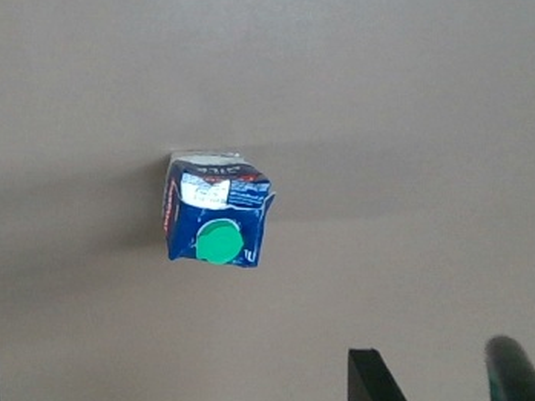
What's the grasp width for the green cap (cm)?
Approximately 3.3 cm.
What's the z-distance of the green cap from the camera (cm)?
Approximately 42.2 cm.
